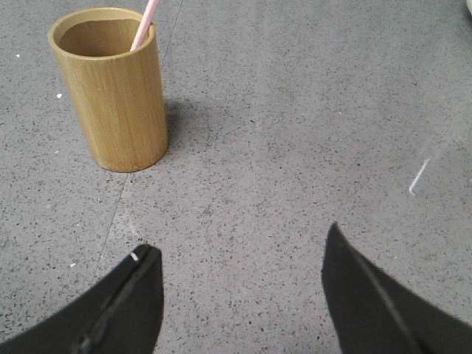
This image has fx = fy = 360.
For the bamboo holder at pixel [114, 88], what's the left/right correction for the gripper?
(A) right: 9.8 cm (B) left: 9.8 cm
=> (B) left: 9.8 cm
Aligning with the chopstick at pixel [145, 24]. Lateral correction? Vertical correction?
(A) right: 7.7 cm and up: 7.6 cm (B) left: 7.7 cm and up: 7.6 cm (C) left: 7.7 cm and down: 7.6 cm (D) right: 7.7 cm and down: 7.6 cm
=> (B) left: 7.7 cm and up: 7.6 cm
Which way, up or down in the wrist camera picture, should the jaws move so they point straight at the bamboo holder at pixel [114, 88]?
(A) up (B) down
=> (A) up
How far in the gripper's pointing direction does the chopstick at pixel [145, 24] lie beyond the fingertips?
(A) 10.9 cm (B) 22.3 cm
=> (B) 22.3 cm
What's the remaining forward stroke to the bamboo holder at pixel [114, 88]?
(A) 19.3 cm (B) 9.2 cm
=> (A) 19.3 cm
